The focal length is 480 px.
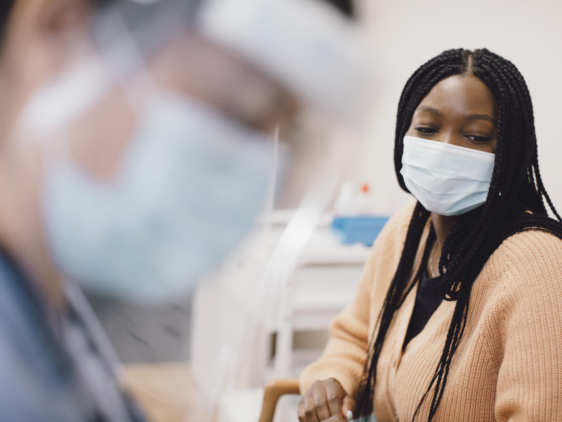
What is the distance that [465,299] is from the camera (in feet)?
2.24

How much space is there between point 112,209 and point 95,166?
10 centimetres

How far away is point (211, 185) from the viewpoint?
109 cm

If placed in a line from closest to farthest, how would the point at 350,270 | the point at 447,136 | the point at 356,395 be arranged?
the point at 447,136, the point at 356,395, the point at 350,270

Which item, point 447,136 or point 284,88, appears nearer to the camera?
point 447,136

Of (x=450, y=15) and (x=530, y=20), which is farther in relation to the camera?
(x=450, y=15)

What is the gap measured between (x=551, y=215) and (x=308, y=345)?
3.36 ft

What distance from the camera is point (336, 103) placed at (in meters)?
1.06

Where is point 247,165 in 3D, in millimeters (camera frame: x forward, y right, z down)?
(1072, -74, -101)

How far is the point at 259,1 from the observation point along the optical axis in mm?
1037

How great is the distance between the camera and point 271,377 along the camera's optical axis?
1445 millimetres

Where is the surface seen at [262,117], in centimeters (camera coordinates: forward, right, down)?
(109, -4, -21)

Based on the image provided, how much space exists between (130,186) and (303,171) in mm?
391

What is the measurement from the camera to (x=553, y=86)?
0.90m

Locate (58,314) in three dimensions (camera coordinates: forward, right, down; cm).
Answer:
(108, -49, 23)

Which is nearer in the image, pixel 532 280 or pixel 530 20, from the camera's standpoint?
pixel 532 280

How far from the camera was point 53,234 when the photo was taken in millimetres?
1089

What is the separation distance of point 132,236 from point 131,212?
5 centimetres

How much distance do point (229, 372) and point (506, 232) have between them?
879mm

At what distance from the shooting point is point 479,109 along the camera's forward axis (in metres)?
0.67

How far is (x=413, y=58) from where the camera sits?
1.21 metres

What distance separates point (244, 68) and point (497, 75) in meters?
0.56

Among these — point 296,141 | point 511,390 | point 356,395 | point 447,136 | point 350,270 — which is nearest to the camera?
point 511,390
